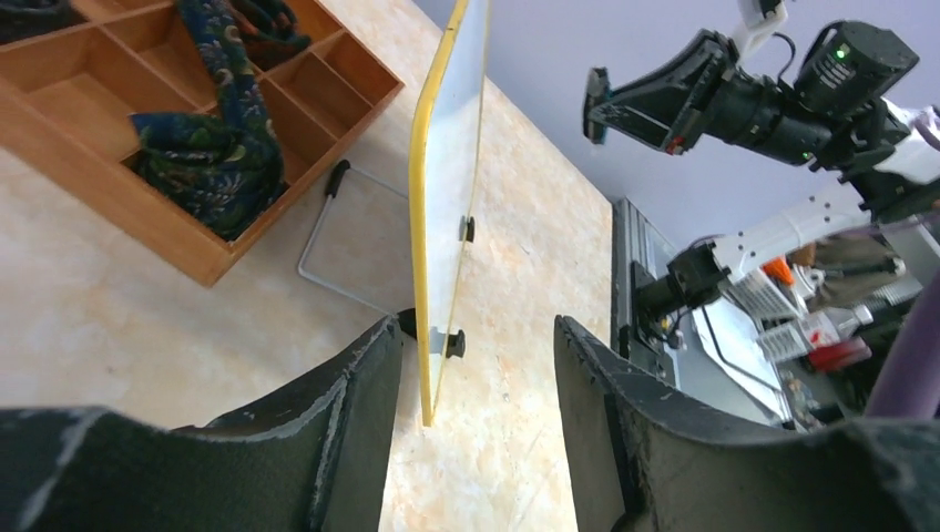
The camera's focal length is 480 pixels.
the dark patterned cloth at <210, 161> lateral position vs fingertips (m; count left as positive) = 0.175
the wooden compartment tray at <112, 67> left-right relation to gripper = left
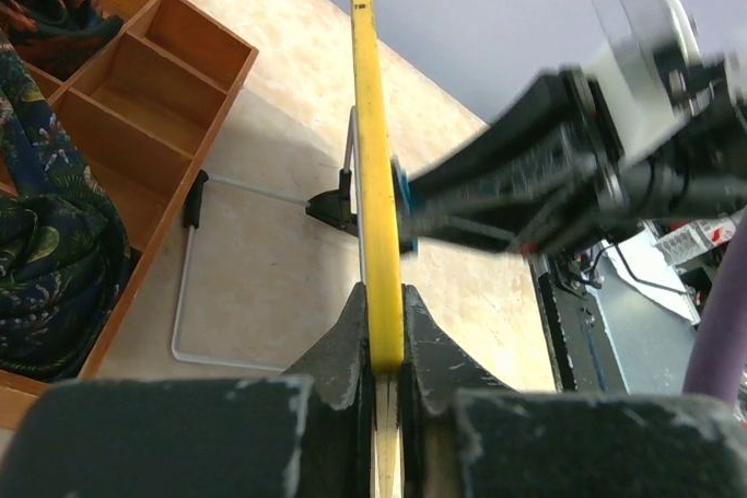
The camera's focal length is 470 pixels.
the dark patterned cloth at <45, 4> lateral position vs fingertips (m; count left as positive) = 0.218
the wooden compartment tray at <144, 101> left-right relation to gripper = left
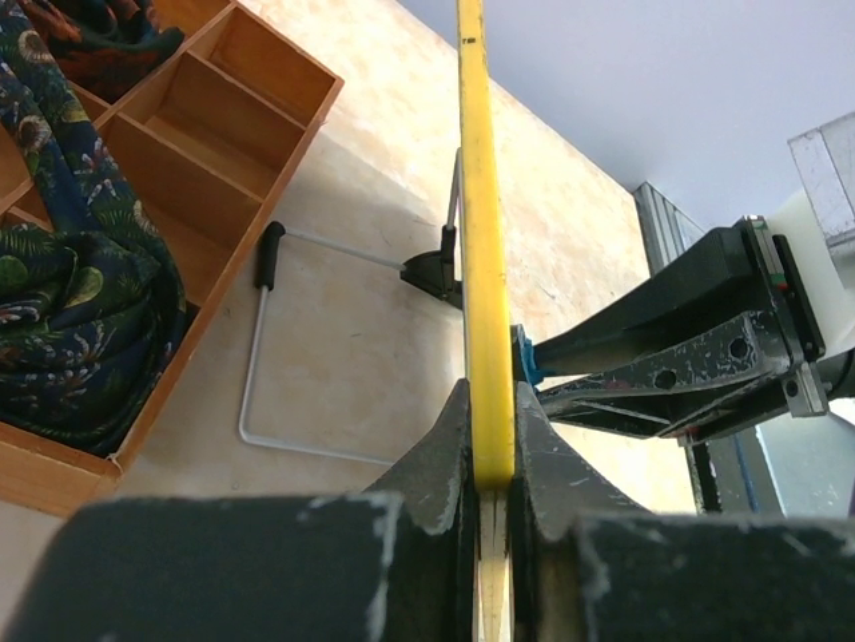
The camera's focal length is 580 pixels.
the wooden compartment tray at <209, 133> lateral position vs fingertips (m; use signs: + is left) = 0.185
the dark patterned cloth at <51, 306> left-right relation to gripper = left
